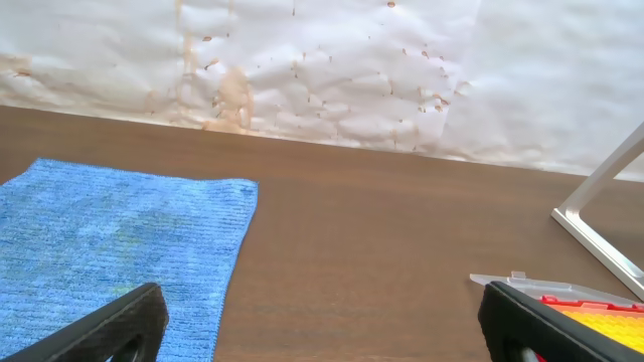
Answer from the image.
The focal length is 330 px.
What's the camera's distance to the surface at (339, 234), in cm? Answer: 39.2 cm
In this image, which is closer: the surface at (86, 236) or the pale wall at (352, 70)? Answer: the surface at (86, 236)
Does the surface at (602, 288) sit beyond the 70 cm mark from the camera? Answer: no
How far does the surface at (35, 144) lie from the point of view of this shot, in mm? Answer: 475 mm
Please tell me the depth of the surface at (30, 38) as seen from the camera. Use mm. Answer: 529 mm
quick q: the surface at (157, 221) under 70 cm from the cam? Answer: yes
